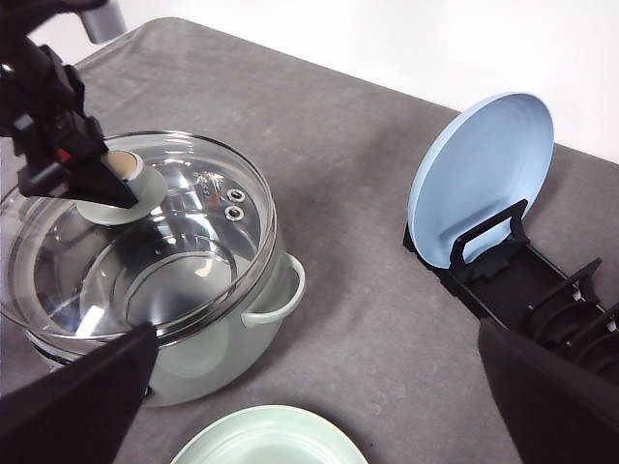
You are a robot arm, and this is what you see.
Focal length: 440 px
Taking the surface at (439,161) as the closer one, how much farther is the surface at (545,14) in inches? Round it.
roughly 6 inches
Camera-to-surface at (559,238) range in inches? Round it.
roughly 22 inches
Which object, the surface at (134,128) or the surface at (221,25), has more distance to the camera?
the surface at (221,25)
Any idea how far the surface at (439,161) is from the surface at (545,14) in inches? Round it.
roughly 12 inches
